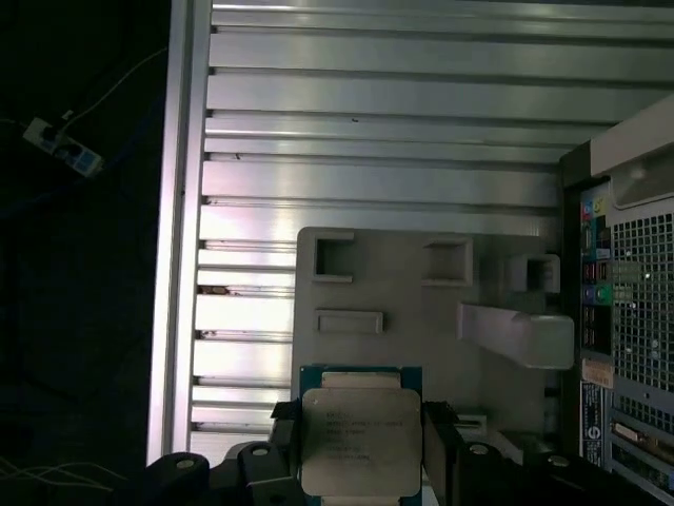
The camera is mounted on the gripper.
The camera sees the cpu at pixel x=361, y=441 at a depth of 5.6 inches.
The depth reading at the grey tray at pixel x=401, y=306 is 14.1 inches.
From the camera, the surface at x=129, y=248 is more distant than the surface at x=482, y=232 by 31.9 inches.
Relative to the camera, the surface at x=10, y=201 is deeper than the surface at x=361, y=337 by 32.6 inches.
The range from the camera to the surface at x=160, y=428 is 14.1 inches.
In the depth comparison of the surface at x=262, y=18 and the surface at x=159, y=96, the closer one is the surface at x=262, y=18.
